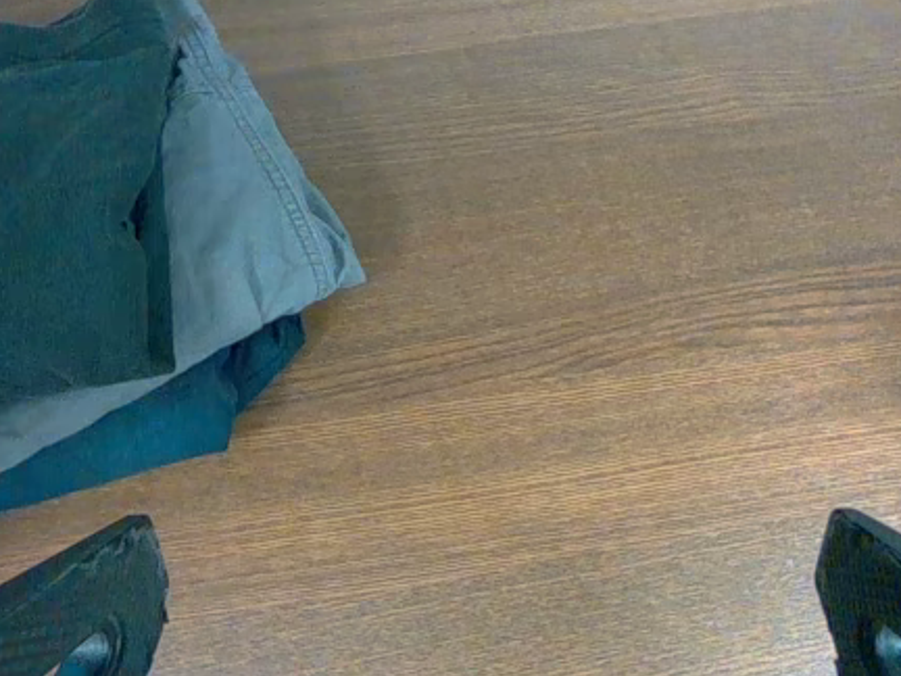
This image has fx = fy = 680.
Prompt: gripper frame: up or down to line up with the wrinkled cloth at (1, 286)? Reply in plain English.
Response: Move the gripper down.

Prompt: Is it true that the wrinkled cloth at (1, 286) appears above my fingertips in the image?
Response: Yes.

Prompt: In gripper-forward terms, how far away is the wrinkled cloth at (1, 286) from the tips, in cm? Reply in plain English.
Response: 19.1 centimeters.

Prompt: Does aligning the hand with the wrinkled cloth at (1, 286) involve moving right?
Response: No.

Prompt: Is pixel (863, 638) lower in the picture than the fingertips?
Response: Yes.

